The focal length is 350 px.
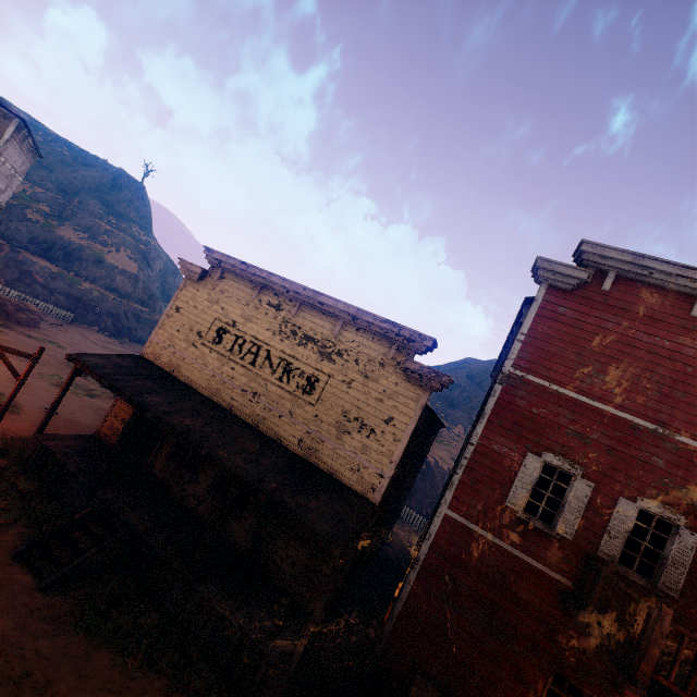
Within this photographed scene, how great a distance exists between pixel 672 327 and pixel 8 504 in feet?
56.6

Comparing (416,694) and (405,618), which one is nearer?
(416,694)

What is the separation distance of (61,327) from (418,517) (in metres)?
33.2

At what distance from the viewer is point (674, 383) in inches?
319

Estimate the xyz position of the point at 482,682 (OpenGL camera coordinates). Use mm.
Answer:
(2991, -7423, -7750)

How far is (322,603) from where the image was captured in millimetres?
7293

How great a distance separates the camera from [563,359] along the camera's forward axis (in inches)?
351

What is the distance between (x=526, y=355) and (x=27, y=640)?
12.0 meters

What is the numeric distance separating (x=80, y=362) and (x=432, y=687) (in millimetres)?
12729

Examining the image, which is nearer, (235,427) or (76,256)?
(235,427)

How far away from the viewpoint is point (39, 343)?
74.4 ft

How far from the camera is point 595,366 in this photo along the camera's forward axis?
28.4ft

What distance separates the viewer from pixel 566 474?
8.41m

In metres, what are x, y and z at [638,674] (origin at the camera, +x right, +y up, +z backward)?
(3.99, -4.48, -4.79)

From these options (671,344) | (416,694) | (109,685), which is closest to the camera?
(109,685)

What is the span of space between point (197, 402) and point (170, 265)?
57.6m

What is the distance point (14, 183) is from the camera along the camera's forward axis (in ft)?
74.1

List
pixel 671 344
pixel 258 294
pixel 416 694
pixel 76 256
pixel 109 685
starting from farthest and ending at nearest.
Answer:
pixel 76 256
pixel 258 294
pixel 671 344
pixel 416 694
pixel 109 685

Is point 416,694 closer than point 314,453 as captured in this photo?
Yes

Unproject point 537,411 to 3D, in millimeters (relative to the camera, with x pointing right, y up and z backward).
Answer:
(4761, -1578, -8781)

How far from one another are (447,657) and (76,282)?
42419 millimetres

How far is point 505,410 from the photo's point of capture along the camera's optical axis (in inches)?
354

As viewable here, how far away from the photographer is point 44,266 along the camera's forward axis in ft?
109
